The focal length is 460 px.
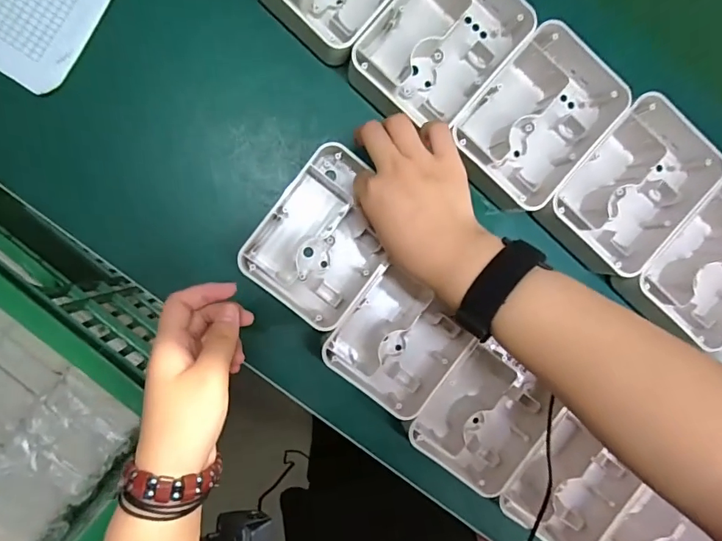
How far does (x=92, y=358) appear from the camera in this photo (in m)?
0.319

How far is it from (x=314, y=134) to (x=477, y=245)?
0.177 metres

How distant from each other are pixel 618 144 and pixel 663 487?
11.37 inches

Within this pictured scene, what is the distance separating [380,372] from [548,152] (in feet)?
0.794

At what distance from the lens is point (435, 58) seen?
0.391 m

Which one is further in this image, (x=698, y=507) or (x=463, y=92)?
(x=463, y=92)

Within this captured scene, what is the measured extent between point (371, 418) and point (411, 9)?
14.25 inches

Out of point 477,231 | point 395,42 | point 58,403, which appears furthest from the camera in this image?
point 58,403

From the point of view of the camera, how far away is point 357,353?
40.6 cm

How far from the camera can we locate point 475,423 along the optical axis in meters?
0.425

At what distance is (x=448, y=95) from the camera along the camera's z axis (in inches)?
15.63

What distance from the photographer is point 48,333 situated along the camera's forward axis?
0.307m

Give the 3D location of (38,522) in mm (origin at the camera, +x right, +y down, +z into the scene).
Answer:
(-444, 347, 597)

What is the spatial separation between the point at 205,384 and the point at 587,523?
36.7 centimetres

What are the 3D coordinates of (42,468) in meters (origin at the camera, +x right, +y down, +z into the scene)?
(-0.434, 0.270, 0.592)

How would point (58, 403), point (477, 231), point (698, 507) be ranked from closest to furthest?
point (698, 507) < point (477, 231) < point (58, 403)

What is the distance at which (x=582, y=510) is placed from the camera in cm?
43.0

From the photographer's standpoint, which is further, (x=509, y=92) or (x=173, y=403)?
(x=509, y=92)

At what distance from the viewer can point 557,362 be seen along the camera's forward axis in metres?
0.270

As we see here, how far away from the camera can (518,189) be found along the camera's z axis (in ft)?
1.331

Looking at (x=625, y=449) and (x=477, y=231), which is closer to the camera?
(x=625, y=449)

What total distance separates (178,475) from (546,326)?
22.1 centimetres

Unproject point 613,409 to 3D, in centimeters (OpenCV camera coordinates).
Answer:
(13.3, 7.4, 25.7)
